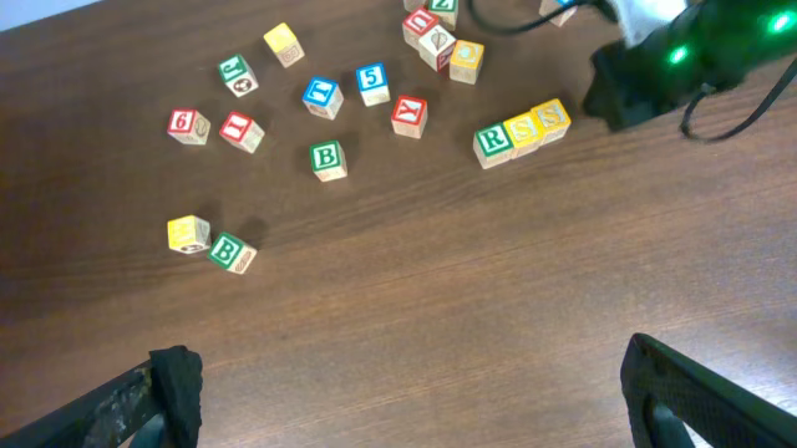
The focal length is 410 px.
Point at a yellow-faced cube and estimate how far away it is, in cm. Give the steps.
Pixel: (189, 229)
Opposite edges: (189, 215), (189, 253)
Apparent span = 253 − 215 = 38 px
Physical span ≈ 4.0 cm
Depth = focal length × physical span ÷ apparent span = 410 × 4.0 ÷ 38 = 43.2 cm
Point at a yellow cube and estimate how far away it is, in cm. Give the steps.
Pixel: (552, 113)
Opposite edges: (545, 104), (559, 138)
Apparent span = √((559 − 545)² + (138 − 104)²) = 37 px
Physical span ≈ 3.7 cm
Depth = focal length × physical span ÷ apparent span = 410 × 3.7 ÷ 37 = 41.0 cm
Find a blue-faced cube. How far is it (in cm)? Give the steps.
Pixel: (371, 75)
Opposite edges: (369, 66), (378, 104)
Apparent span = √((378 − 369)² + (104 − 66)²) = 39 px
Physical span ≈ 4.0 cm
Depth = focal length × physical span ÷ apparent span = 410 × 4.0 ÷ 39 = 42.1 cm
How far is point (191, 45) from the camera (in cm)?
51.8
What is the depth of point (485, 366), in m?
0.376
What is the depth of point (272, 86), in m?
0.486
